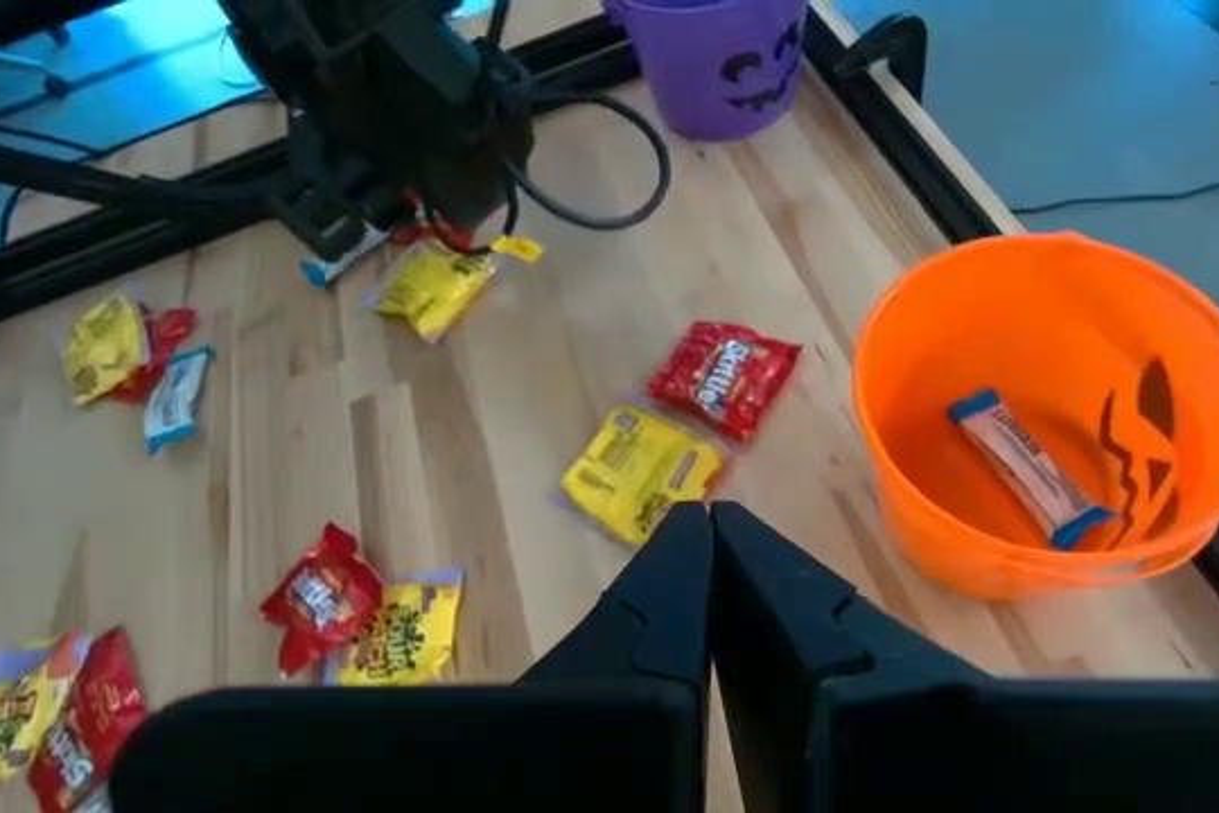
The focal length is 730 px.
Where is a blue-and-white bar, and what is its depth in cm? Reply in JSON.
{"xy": [1019, 461], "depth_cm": 36.0}
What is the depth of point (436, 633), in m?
0.389
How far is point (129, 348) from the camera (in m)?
0.542
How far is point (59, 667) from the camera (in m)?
0.423
